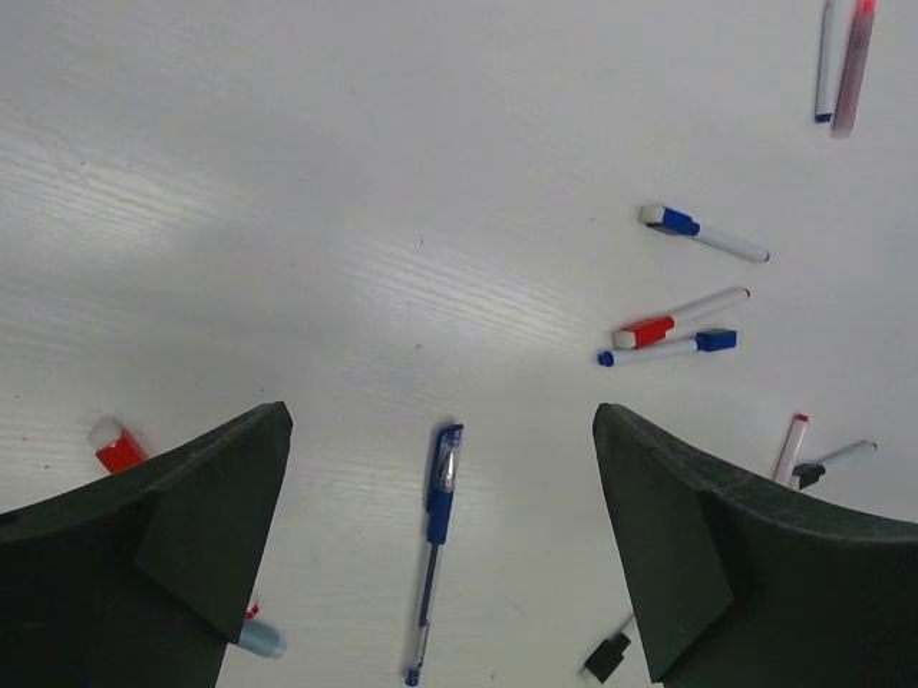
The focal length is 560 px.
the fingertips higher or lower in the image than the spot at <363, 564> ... higher
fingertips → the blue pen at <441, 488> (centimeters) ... 15.7
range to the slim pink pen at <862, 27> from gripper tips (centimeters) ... 43.5
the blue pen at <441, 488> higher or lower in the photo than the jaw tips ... lower
